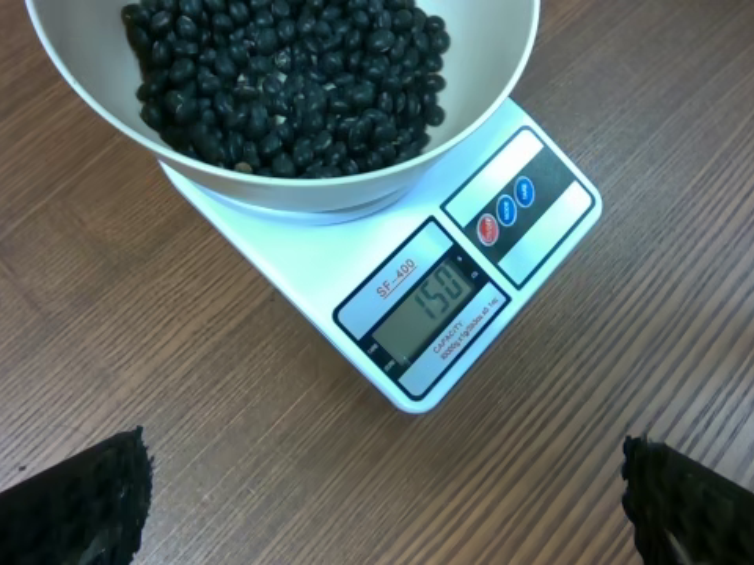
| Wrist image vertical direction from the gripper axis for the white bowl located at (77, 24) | up |
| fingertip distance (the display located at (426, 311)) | 14.2 centimeters |
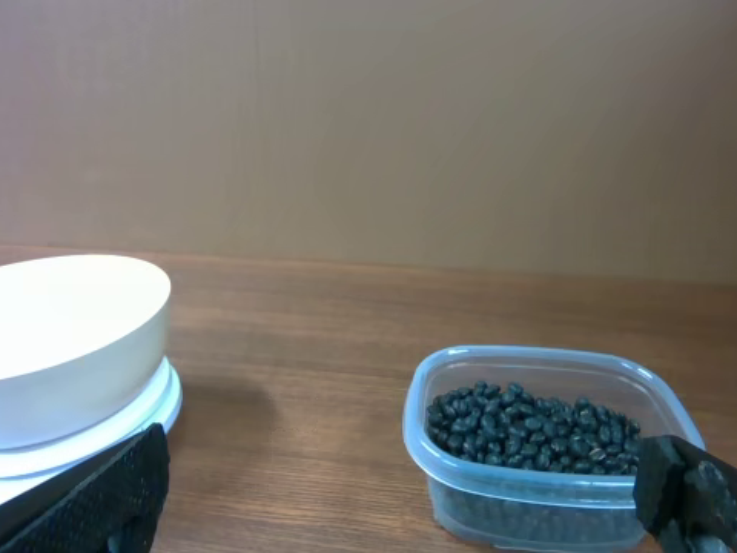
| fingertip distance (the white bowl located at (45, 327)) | 40.5 centimeters |
